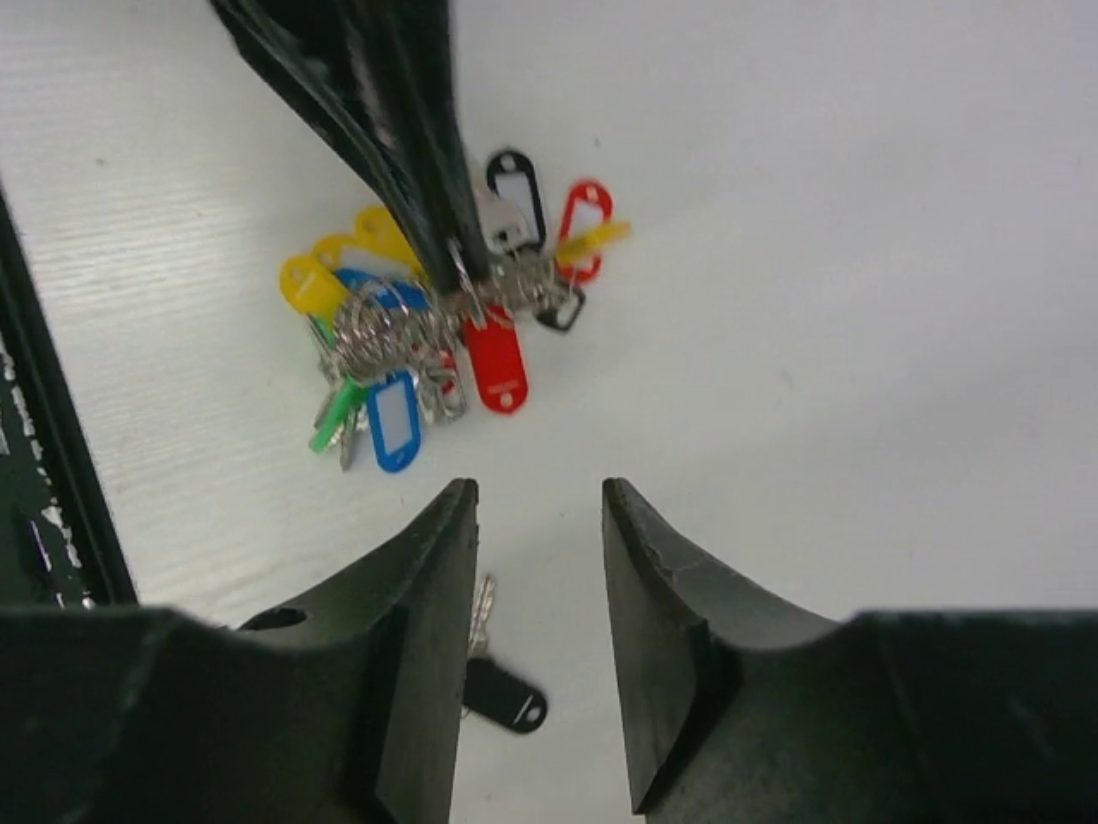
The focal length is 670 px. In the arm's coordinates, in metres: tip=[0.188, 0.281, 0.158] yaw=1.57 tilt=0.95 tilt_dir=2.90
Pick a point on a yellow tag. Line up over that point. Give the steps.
Yellow tag: pixel (311, 287)
Where the gripper would land: (435, 459)
Gap right in the picture ~ -0.051 m
Gap up in the picture ~ 0.070 m
Picture right, in the arm's axes = (cos(yaw), sin(yaw)) = (cos(1.57), sin(1.57)) = (0.001, 1.000)
Picture up, in the arm's axes = (-sin(yaw), cos(yaw)) = (-1.000, 0.001)
Move = gap right * picture right + gap up * picture up = -0.051 * (0.001, 1.000) + 0.070 * (-1.000, 0.001) = (-0.070, -0.051) m
New position = tip + move = (0.188, 0.281) + (-0.070, -0.051) = (0.118, 0.230) m
Length of the move = sqrt((-0.070)**2 + (-0.051)**2) = 0.087 m
Lined up before the move (within 0.02 m)? 0.087 >= 0.02, so no
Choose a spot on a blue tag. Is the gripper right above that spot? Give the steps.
Blue tag: pixel (390, 402)
Where the gripper would land: (435, 459)
Gap right in the picture ~ -0.019 m
Gap up in the picture ~ 0.024 m
Picture right, in the arm's axes = (cos(yaw), sin(yaw)) = (cos(1.57), sin(1.57)) = (0.001, 1.000)
Picture up, in the arm's axes = (-sin(yaw), cos(yaw)) = (-1.000, 0.001)
Move = gap right * picture right + gap up * picture up = -0.019 * (0.001, 1.000) + 0.024 * (-1.000, 0.001) = (-0.024, -0.019) m
New position = tip + move = (0.188, 0.281) + (-0.024, -0.019) = (0.164, 0.262) m
Length of the move = sqrt((-0.024)**2 + (-0.019)**2) = 0.031 m
Lined up (within 0.02 m)? 0.031 >= 0.02, so no
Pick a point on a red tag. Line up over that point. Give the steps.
Red tag: pixel (493, 347)
Where the gripper would land: (435, 459)
Gap right in the picture ~ 0.023 m
Gap up in the picture ~ 0.048 m
Picture right, in the arm's axes = (cos(yaw), sin(yaw)) = (cos(1.57), sin(1.57)) = (0.001, 1.000)
Picture up, in the arm's axes = (-sin(yaw), cos(yaw)) = (-1.000, 0.001)
Move = gap right * picture right + gap up * picture up = 0.023 * (0.001, 1.000) + 0.048 * (-1.000, 0.001) = (-0.048, 0.023) m
New position = tip + move = (0.188, 0.281) + (-0.048, 0.023) = (0.140, 0.304) m
Length of the move = sqrt((-0.048)**2 + 0.023**2) = 0.053 m
Lined up before the move (within 0.02 m)? 0.053 >= 0.02, so no
